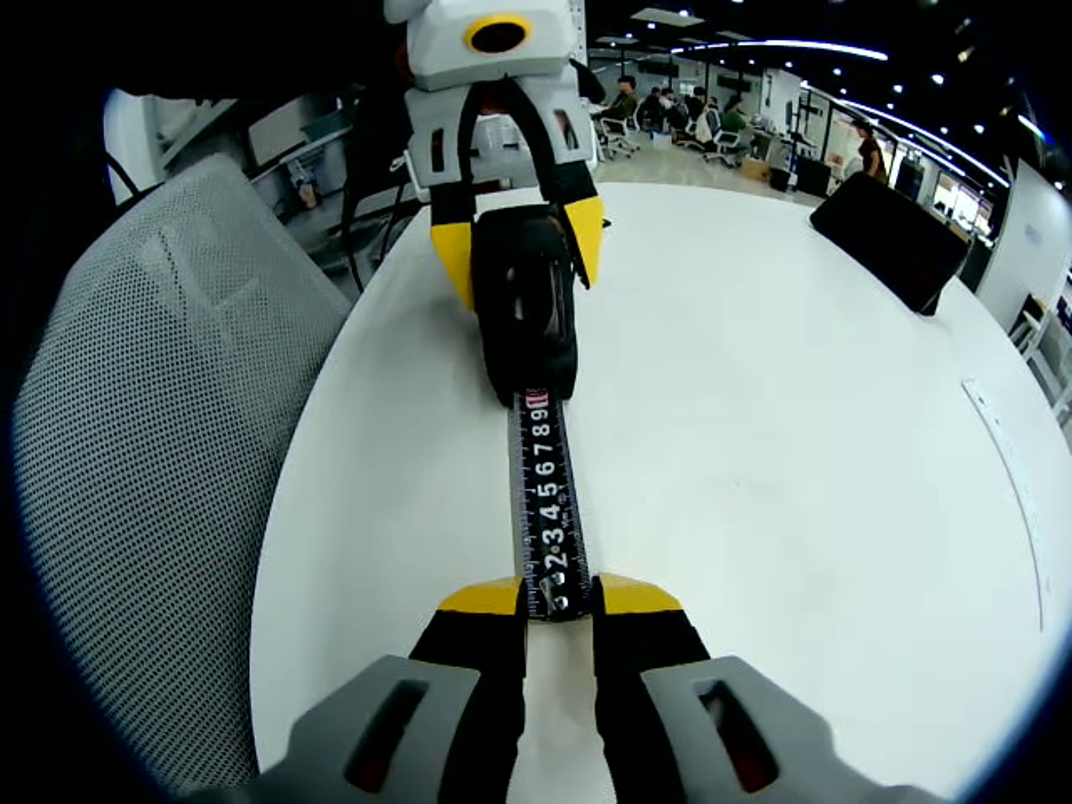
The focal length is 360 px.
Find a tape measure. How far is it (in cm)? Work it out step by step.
Location: (545, 493)
Edges: (514, 510), (577, 501)
Apparent span = sqrt((577 - 514)^2 + (510 - 501)^2) = 64 px
Actual span ≈ 2.5 cm
Distance = focal length * actual span / apparent span = 360 * 2.5 / 64 = 14.1 cm
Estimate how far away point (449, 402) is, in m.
0.19
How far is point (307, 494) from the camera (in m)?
0.15
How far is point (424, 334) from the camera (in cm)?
23.1
